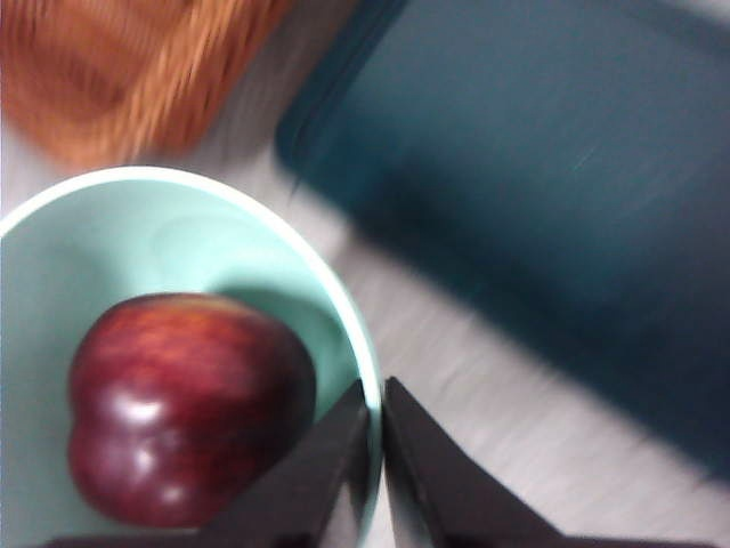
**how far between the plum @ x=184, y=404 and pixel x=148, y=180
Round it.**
My estimate is 5 cm.

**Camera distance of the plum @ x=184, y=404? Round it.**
The depth is 11 cm.

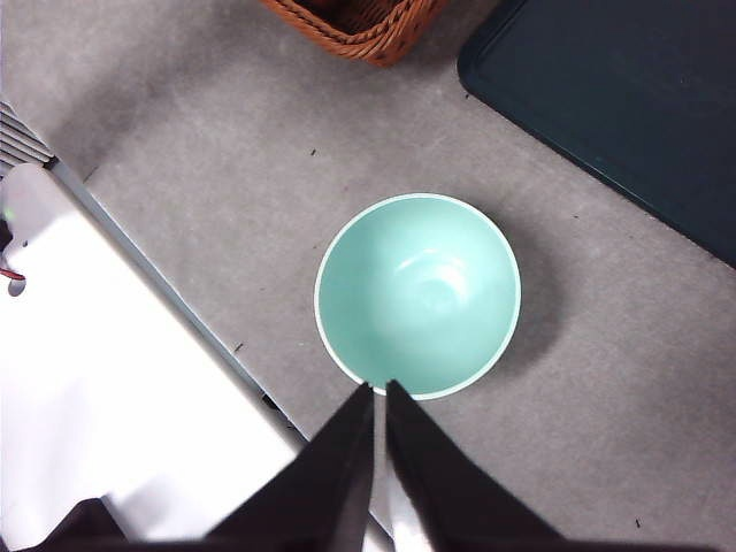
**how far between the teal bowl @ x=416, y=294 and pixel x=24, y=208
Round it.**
My estimate is 37 cm.

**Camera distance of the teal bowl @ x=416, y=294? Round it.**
The depth is 34 cm.

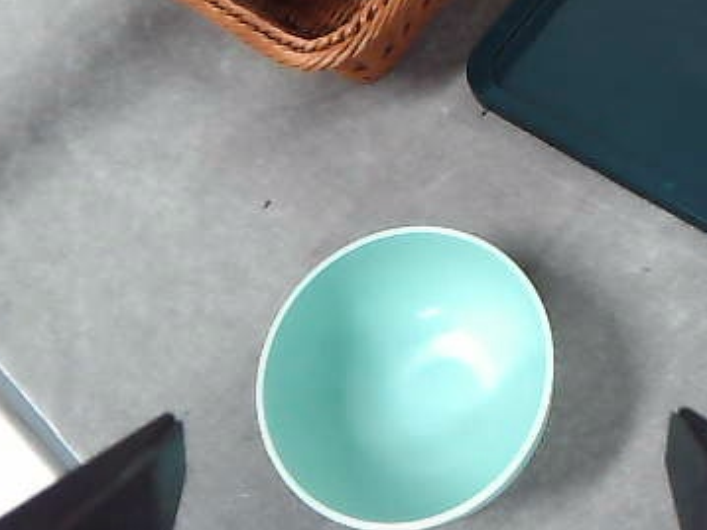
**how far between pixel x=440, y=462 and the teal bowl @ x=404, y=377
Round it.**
My estimate is 4 cm.

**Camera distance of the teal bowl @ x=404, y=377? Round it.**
The depth is 39 cm.

